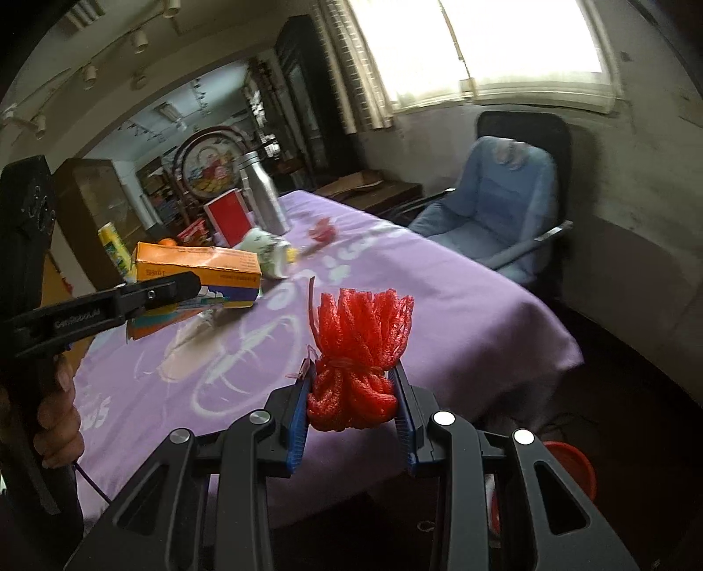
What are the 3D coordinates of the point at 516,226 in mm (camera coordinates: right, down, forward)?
(484, -215, 674)

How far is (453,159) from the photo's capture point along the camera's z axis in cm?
109.1

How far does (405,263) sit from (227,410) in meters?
0.26

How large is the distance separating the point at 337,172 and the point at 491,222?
1.34m

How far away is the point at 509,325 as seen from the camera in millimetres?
210

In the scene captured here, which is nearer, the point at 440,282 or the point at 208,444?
the point at 208,444

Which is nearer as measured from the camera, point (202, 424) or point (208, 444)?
point (208, 444)

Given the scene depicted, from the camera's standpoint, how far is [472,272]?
0.880ft

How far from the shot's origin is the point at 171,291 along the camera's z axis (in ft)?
0.44

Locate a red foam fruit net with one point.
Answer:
(360, 343)

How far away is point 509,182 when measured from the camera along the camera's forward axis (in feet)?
2.07

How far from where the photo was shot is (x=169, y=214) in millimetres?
4047

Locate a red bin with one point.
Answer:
[569, 466]

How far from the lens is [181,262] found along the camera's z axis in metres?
0.16

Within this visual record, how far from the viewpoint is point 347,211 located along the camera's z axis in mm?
546

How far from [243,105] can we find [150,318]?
503.4 cm

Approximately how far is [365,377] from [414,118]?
4.678ft

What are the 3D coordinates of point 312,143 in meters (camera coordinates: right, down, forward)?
(-0.332, -1.274, 1.935)

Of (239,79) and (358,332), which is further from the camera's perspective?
(239,79)
